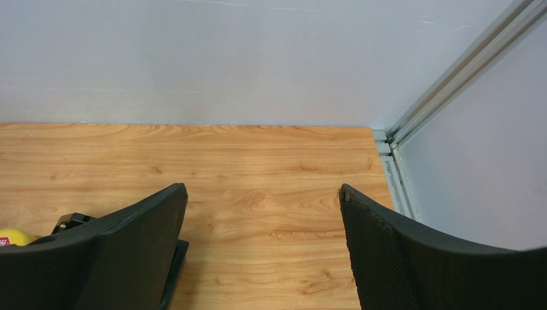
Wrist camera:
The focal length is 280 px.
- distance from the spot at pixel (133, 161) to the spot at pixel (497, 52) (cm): 55.1
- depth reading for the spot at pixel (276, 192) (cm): 46.1
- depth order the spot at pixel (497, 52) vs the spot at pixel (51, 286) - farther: spot at pixel (497, 52)
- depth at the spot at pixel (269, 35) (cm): 34.6
